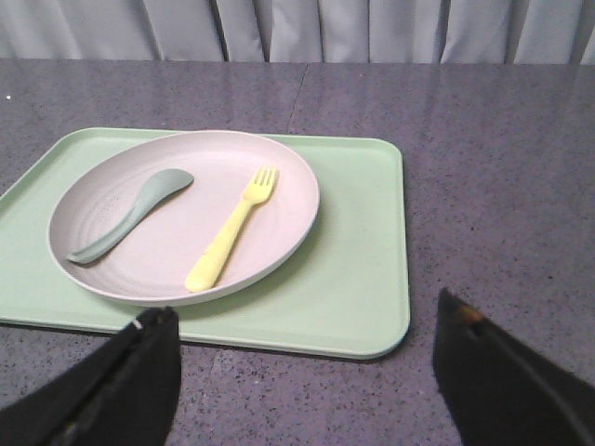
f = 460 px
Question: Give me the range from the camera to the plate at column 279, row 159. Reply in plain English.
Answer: Measured from the camera, the plate at column 279, row 159 is 44.5 cm away.

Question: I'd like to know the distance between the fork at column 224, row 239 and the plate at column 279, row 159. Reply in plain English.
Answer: Going straight from the fork at column 224, row 239 to the plate at column 279, row 159 covers 10.9 cm.

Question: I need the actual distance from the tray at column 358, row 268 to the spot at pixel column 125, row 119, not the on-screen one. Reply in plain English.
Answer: A straight line from the tray at column 358, row 268 to the spot at pixel column 125, row 119 would be 36.8 cm long.

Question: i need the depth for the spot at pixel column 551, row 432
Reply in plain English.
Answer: The photo places the spot at pixel column 551, row 432 at a depth of 6.5 cm.

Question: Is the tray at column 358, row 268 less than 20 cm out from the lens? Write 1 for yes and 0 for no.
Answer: 0

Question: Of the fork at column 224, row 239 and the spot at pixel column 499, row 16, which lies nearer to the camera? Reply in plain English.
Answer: The nearer to the camera, of the fork at column 224, row 239 and the spot at pixel column 499, row 16, is the fork at column 224, row 239.

